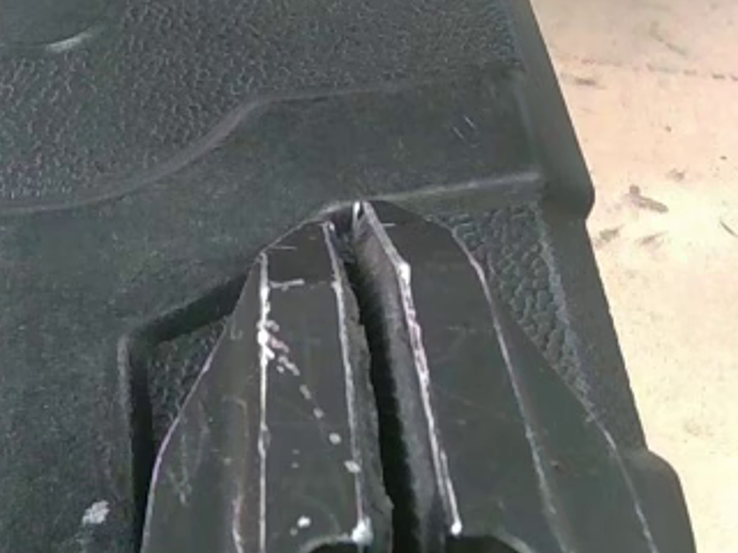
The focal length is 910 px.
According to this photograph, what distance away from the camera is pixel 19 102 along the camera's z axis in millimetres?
105

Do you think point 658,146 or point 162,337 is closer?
point 162,337

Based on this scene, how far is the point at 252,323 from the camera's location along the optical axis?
0.071 m

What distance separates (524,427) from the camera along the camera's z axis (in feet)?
0.211

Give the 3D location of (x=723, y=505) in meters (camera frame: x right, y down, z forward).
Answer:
(0.051, 0.033, 0.143)

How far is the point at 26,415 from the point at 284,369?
1.36 inches

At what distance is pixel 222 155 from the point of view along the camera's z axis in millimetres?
104

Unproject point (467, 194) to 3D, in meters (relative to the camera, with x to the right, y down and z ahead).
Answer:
(0.012, -0.010, 0.111)

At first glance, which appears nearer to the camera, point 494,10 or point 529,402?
point 529,402

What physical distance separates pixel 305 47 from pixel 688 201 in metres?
0.084

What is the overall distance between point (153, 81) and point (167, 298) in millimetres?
31

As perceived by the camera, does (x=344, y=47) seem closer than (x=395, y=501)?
No

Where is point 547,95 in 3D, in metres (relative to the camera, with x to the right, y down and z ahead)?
(0.023, -0.024, 0.123)

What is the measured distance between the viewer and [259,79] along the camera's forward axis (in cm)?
11.3

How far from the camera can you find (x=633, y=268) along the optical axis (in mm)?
159

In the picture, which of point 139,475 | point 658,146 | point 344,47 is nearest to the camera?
point 139,475

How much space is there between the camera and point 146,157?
0.338 feet

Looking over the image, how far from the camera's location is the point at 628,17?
0.187 m

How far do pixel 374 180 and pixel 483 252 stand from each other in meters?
0.016

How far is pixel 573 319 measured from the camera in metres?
0.110

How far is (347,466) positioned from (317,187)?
0.049 m

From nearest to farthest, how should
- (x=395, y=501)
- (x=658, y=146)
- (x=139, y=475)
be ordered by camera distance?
1. (x=395, y=501)
2. (x=139, y=475)
3. (x=658, y=146)

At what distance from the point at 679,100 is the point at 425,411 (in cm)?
13.5
